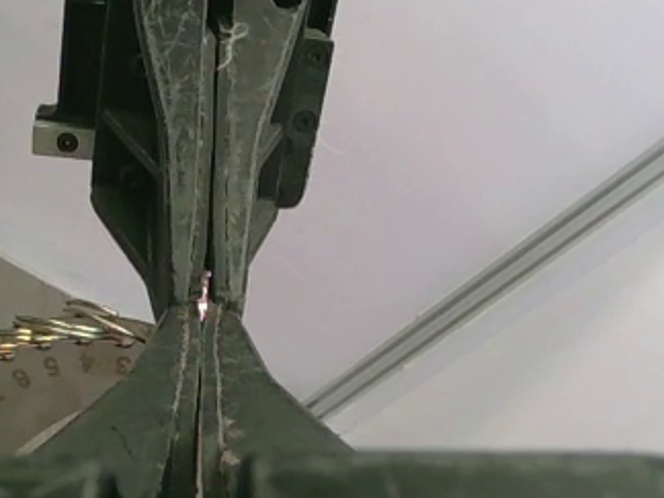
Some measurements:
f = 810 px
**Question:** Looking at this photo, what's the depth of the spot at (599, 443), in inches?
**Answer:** 34.0 in.

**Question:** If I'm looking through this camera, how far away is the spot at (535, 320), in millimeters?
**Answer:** 986 mm.

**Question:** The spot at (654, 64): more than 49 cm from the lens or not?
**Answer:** Yes.

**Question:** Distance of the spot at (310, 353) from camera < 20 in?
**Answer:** No.

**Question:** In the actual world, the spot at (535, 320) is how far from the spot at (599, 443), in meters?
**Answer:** 0.170 m.

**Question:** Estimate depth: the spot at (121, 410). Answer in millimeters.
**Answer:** 92 mm.

